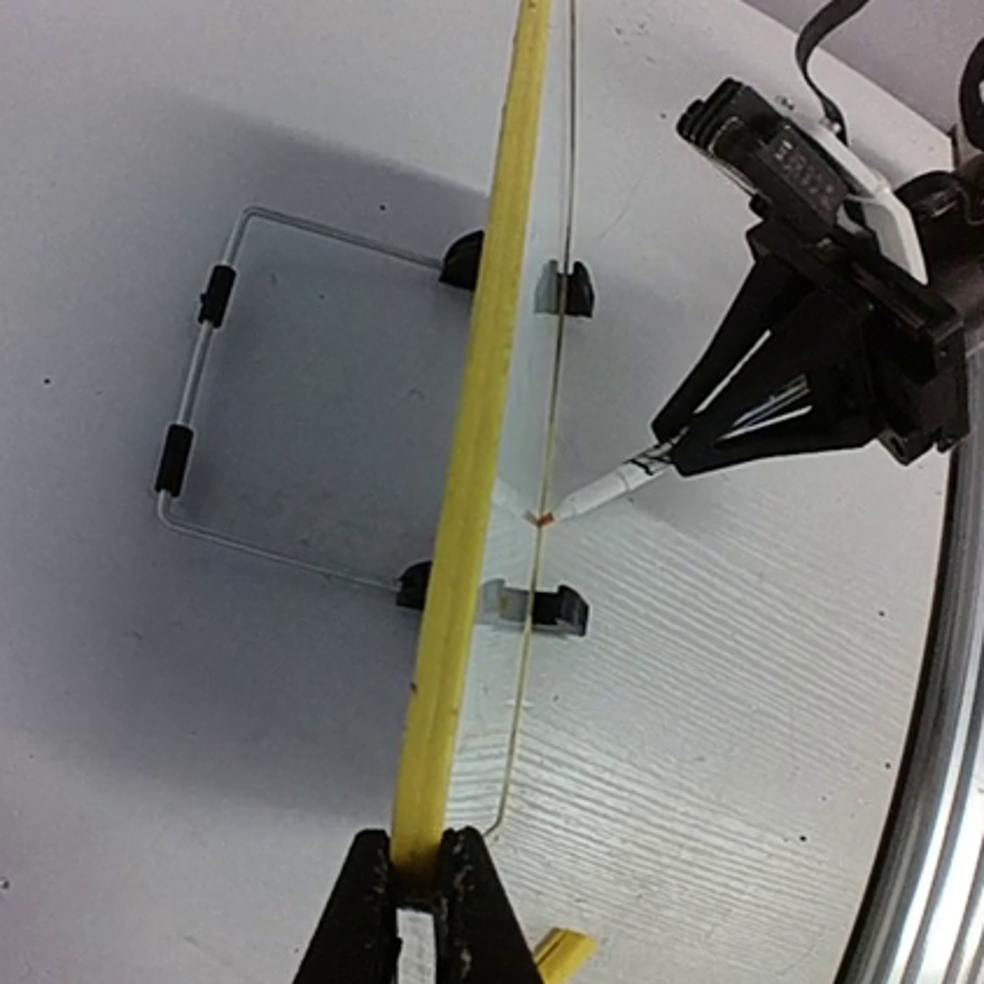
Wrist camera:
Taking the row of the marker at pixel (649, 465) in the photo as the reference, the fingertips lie below it.
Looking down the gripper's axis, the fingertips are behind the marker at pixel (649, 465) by 18.8 cm.
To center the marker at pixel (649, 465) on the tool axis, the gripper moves 8.0 cm right and 3.7 cm down.
